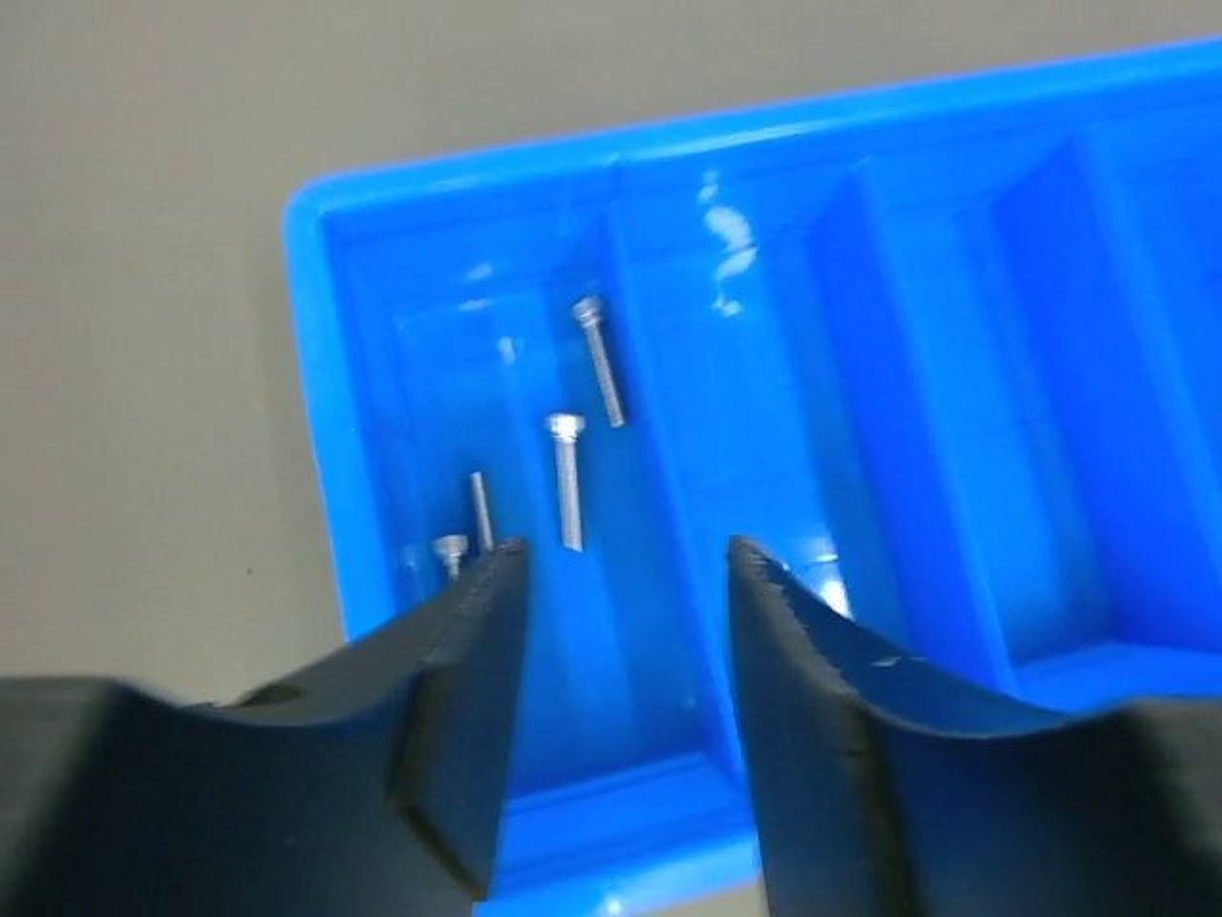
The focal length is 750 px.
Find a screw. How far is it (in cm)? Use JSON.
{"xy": [566, 428], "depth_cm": 26.7}
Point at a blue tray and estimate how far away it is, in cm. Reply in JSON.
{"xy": [1037, 447], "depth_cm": 28.7}
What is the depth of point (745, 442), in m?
0.278
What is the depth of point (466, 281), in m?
0.258
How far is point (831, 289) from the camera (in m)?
0.277
